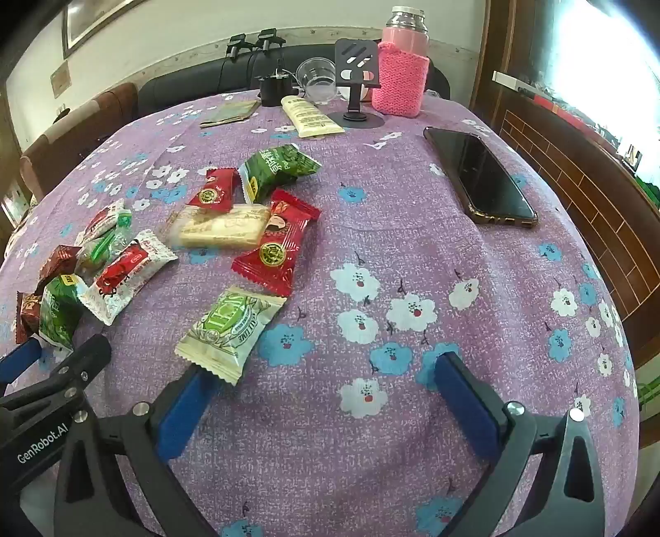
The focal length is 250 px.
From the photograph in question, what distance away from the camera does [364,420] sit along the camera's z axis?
9.5 cm

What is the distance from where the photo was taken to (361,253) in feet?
0.482

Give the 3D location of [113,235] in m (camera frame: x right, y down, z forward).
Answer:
(-0.164, -0.034, 0.140)

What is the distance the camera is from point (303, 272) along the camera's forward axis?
0.138 meters

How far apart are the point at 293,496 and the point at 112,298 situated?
149mm

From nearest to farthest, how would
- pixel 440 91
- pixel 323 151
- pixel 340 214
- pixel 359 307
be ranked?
pixel 359 307
pixel 340 214
pixel 323 151
pixel 440 91

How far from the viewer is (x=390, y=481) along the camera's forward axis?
0.077 metres

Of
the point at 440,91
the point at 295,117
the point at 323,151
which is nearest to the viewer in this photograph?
the point at 323,151

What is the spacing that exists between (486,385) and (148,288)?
0.617 feet

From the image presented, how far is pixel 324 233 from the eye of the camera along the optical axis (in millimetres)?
155

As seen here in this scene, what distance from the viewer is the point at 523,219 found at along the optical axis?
0.160 meters

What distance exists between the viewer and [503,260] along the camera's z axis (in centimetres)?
14.5

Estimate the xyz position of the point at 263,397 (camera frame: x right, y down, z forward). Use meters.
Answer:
(-0.028, 0.051, 0.100)

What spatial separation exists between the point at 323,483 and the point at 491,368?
0.308 ft

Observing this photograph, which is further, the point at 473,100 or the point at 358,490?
the point at 473,100

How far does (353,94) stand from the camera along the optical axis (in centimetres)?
27.8

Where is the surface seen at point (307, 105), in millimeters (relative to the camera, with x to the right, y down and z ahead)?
(-27, -228, 275)

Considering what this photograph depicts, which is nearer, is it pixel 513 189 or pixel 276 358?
pixel 276 358

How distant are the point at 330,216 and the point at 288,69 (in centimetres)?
128.2

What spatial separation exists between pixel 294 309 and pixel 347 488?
0.088 meters

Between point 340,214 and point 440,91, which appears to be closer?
point 340,214

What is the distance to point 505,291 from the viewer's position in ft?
0.411

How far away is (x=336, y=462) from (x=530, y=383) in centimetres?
10.6
